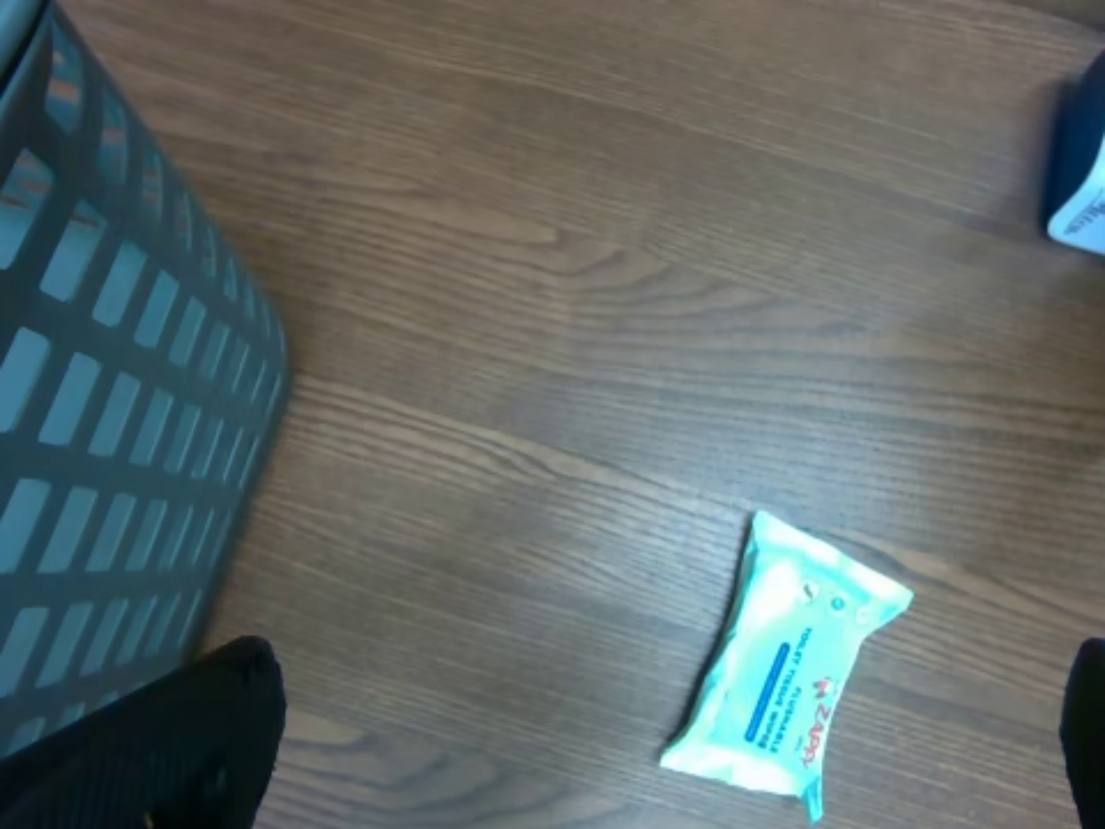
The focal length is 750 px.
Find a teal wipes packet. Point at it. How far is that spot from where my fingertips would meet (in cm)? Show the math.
Where the fingertips would meet: at (655, 682), depth ≈ 9.5 cm
Teal wipes packet: at (813, 599), depth ≈ 37.3 cm
Forward = object depth − fingertip depth = 37.3 − 9.5 = 27.8 cm
Right of the fingertips ≈ 7.6 cm
Down from the fingertips ≈ 5.7 cm
Distance = √(forward² + right² + down²) = √(27.8² + 7.6² + 5.7²) = 29.4 cm
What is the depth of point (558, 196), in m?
0.435
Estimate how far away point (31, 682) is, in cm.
22.9
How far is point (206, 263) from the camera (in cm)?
26.9
